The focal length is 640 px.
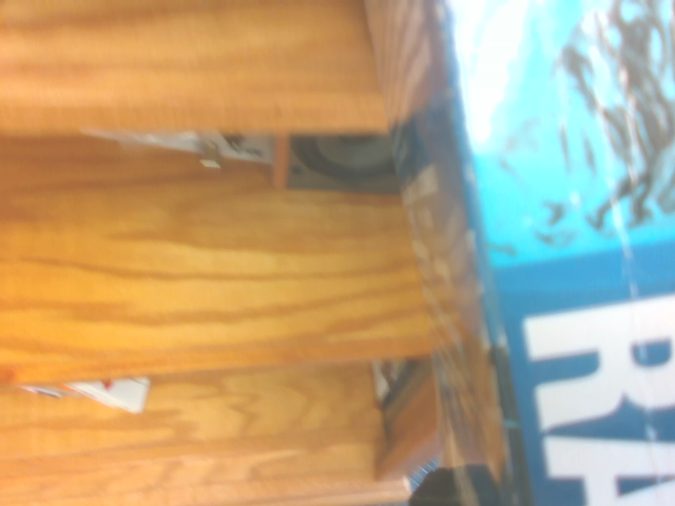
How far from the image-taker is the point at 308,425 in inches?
34.50

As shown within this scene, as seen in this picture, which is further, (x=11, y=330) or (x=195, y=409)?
(x=195, y=409)

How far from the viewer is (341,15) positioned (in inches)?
10.61

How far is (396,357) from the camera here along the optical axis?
1.829ft

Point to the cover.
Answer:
(570, 254)

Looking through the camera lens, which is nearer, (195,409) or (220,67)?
(220,67)

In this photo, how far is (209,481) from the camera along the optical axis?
0.831m

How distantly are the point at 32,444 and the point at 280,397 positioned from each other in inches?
12.45

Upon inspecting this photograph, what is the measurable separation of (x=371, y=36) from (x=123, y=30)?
9.7 cm

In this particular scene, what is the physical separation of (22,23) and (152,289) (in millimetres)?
330

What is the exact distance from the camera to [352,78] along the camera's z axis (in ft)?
0.836

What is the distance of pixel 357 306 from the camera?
0.567 metres

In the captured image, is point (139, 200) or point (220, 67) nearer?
point (220, 67)

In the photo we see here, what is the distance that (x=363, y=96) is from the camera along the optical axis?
0.251m

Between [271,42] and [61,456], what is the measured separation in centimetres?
73.0

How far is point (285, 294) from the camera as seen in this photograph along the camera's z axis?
0.562 metres

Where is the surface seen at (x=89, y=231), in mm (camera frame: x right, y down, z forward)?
(-218, -13, 562)

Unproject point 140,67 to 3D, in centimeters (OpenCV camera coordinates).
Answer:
(-7.4, -6.7, 24.2)
